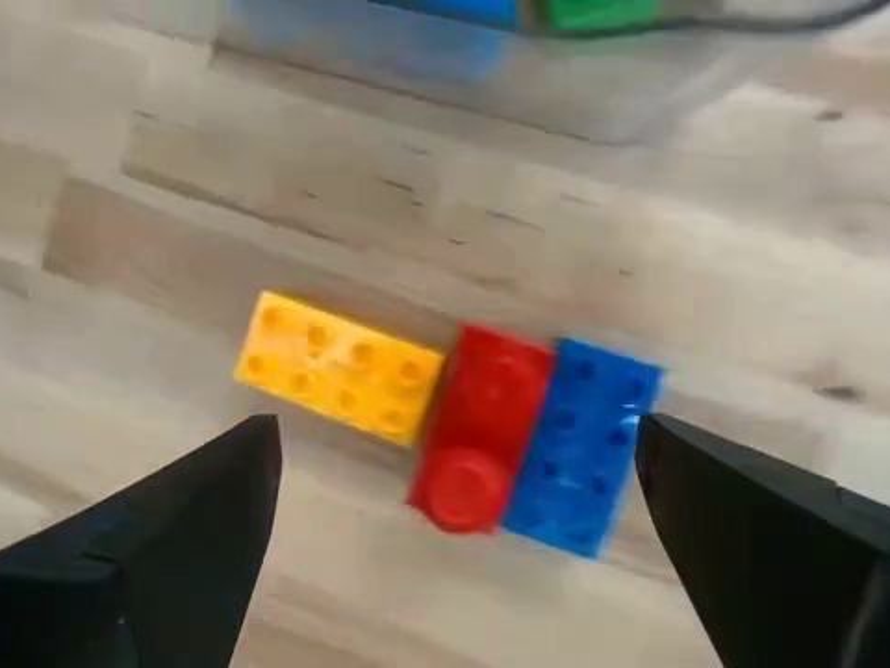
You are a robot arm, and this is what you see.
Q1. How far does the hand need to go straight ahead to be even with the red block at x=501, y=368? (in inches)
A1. ~3.0 in.

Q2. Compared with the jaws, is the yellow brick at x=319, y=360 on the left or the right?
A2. Left.

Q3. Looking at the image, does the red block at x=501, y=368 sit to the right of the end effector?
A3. Yes.

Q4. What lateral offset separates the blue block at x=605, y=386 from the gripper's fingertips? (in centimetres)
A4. 5.1 cm to the right.

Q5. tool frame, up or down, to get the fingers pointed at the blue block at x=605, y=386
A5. Down.

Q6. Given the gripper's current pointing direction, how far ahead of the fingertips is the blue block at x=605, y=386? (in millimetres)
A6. ~75 mm.

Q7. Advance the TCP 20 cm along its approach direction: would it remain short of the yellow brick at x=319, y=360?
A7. No.

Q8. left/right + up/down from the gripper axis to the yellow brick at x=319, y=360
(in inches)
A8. 1.6 in to the left; 0.9 in down.

